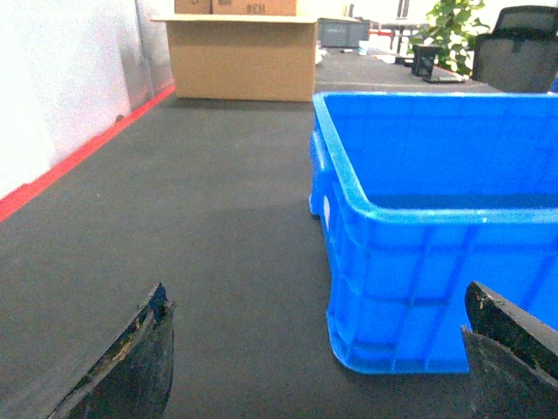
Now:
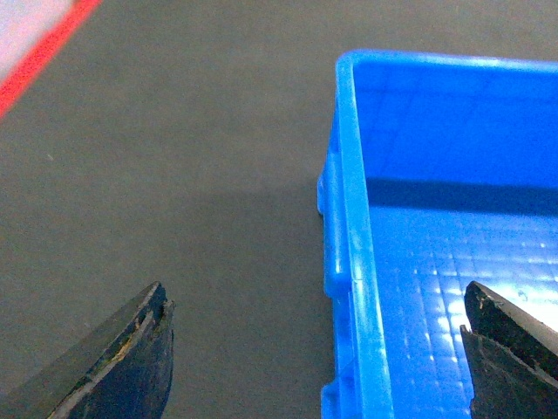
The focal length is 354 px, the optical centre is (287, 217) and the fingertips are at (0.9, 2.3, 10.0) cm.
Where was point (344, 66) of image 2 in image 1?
[319, 98]
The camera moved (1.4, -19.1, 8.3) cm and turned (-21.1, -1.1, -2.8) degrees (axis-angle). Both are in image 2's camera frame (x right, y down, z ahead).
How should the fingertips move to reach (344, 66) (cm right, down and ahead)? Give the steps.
In image 1: (319, 98)
Lens distortion: small
Without the rotation = (319, 98) rotated by (21.1, 1.1, 2.8) degrees = (345, -75)
Disparity in y = -75 - 66 = -141 px
Pixels from centre = -75 - 217 = -292 px
Depth = (focal length * move down - pixels from centre * move ahead) / disparity = (354 * (-19.1) - (-292) * 8.3) / (-141) = (-6761.4 - (-2423.6)) / (-141) = -4337.8 / (-141) = 30.8 cm
Right of the camera = (x - centre x) * depth / focal length = (344 - 287) * 30.8 / 354 = 5.0 cm
Down from the camera = (y - centre y) * depth / focal length = (66 - 217) * 30.8 / 354 = -13.1 cm
Offset = (right, down, depth) - fingertips = (5.0, -13.1, 30.8) - (0.9, 2.3, 10.0) = (4.1, -15.4, 20.8) cm
Between the fingers? no
